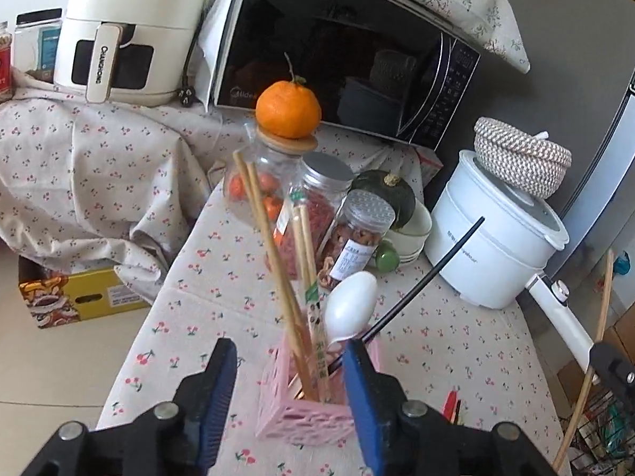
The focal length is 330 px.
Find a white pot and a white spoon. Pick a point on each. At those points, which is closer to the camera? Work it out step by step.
White pot: at (494, 246), depth ~ 39.4 cm
White spoon: at (350, 304), depth ~ 22.5 cm
Comparison: 22.5 < 39.4
Closer: white spoon
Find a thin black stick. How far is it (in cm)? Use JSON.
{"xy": [425, 280], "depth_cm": 23.2}
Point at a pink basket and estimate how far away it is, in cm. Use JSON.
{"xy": [303, 413], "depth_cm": 20.1}
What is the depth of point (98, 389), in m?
0.50
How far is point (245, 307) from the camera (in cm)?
34.6
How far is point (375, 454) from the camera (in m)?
0.07
